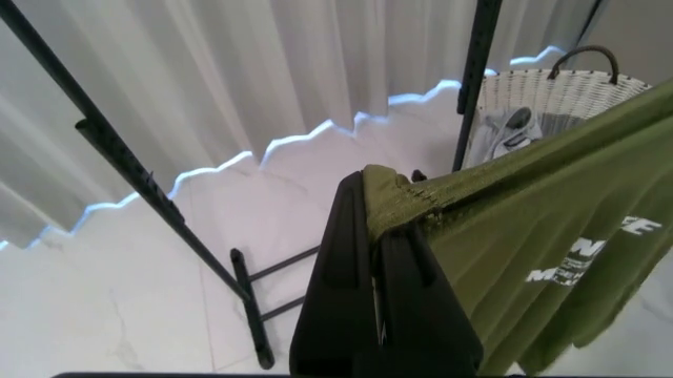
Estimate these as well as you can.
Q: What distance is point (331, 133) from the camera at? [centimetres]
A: 152.1 centimetres
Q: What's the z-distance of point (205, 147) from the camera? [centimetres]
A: 138.0 centimetres
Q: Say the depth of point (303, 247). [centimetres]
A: 117.3 centimetres
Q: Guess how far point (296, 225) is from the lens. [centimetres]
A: 123.3 centimetres
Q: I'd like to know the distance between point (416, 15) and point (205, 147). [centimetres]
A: 97.7 centimetres
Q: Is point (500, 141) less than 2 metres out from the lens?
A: yes
